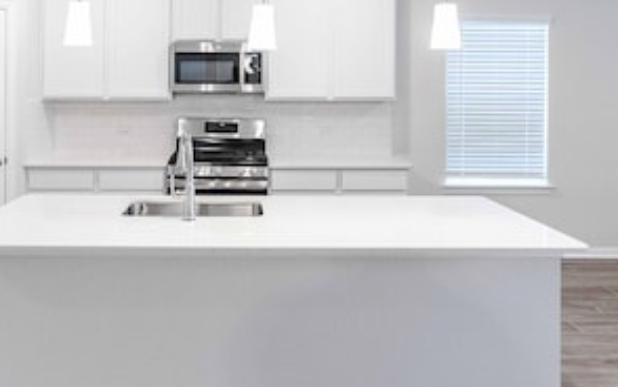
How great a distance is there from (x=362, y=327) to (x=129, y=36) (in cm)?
328

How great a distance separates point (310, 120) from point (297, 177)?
2.14 feet

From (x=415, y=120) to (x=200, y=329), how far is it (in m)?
3.33

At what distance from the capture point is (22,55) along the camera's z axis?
480 centimetres

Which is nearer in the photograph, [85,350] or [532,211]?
[85,350]

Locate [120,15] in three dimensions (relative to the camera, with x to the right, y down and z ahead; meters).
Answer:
(-1.43, -1.35, 5.04)

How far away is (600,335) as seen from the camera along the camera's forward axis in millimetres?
4109

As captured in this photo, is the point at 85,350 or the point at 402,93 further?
the point at 402,93

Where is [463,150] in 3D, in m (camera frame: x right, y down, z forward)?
(1.26, -0.37, 5.69)

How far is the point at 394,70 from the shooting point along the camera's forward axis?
17.2 ft

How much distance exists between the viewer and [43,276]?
2.64 meters

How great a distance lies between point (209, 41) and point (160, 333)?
2.90m

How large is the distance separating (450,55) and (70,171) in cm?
311

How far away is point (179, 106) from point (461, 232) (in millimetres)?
3187

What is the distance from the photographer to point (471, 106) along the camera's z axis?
566 centimetres

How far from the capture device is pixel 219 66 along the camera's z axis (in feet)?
16.7

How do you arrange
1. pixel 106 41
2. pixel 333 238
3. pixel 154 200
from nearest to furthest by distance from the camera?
pixel 333 238 < pixel 154 200 < pixel 106 41

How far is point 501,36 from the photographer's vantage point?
5.61 meters

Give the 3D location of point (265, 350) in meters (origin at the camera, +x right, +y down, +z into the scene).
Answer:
(-0.17, 0.59, 2.74)

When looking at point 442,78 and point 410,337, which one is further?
point 442,78

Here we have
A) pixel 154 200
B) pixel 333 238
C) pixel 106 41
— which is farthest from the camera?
pixel 106 41

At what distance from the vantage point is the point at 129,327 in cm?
269

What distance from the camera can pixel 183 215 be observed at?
3.13 meters
